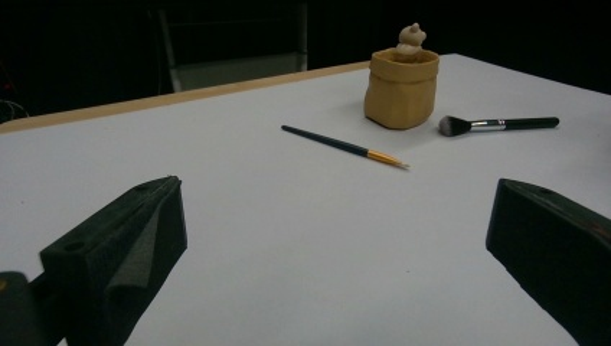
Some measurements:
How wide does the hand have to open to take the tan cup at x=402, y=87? About 7.6 cm
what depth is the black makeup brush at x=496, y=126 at About 36.4 cm
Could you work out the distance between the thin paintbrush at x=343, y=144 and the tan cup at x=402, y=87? About 9.1 cm
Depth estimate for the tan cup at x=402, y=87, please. About 33.8 cm
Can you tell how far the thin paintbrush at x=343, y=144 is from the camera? About 33.0 cm
